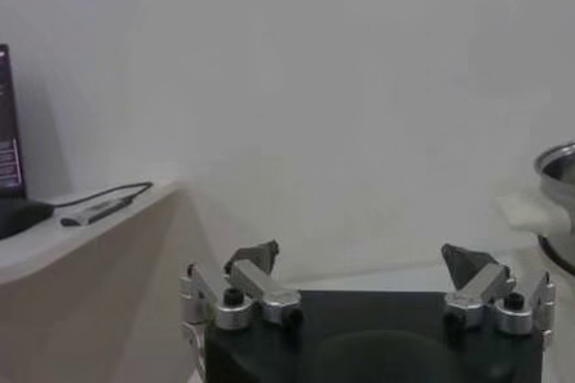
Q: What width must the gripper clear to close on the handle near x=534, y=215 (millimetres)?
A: Approximately 47 mm.
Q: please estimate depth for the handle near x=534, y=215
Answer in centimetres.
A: 34.9 cm.
